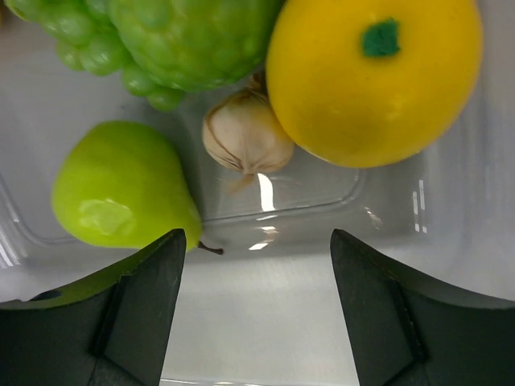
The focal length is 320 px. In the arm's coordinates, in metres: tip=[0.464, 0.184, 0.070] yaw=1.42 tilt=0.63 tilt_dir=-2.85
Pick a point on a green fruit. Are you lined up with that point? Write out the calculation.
Green fruit: pixel (121, 193)
Where the gripper would land if it went straight down: (284, 201)
Gap right in the picture: about -0.068 m
Gap up in the picture: about 0.018 m
Picture right, in the arm's axes = (cos(yaw), sin(yaw)) = (cos(1.42), sin(1.42)) = (0.150, 0.989)
Picture up, in the arm's axes = (-sin(yaw), cos(yaw)) = (-0.989, 0.150)
Move = gap right * picture right + gap up * picture up = -0.068 * (0.150, 0.989) + 0.018 * (-0.989, 0.150) = (-0.028, -0.065) m
Goal = tip + move = (0.464, 0.184) + (-0.028, -0.065) = (0.436, 0.119) m
Distance to move = sqrt((-0.028)^2 + (-0.065)^2) = 0.071 m
Lined up (within 0.02 m)? 0.071 >= 0.02, so no
